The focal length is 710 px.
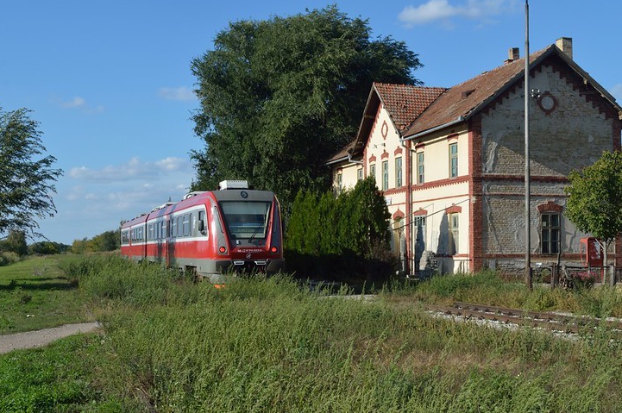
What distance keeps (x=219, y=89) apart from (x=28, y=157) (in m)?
21.3

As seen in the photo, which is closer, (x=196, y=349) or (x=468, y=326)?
(x=196, y=349)

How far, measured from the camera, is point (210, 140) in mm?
48469

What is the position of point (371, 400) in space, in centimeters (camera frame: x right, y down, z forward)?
(58, 188, 693)

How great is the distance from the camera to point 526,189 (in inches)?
855

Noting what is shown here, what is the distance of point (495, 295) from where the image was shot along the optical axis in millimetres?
18811

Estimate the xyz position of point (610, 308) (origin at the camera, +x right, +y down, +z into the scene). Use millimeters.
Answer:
(5498, 1869, 13161)

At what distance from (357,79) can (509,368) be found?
3962cm

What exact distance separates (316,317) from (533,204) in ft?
67.9

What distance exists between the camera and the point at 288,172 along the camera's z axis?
4397cm

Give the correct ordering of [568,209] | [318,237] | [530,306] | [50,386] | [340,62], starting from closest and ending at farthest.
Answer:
1. [50,386]
2. [530,306]
3. [568,209]
4. [318,237]
5. [340,62]

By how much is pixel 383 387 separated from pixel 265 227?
47.0 feet

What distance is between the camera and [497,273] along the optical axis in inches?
942

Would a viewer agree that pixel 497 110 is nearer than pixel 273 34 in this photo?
Yes

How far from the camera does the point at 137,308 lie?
46.9 ft

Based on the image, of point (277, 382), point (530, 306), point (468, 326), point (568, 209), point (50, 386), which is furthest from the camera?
point (568, 209)

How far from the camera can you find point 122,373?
8.52 meters

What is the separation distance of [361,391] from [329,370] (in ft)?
2.36

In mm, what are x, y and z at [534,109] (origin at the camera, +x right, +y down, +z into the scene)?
(9075, -3960, 28986)

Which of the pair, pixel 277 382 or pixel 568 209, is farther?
pixel 568 209

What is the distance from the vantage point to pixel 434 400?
6936 mm

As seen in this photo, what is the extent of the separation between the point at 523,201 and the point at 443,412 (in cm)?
2354

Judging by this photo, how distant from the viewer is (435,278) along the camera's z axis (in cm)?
2158
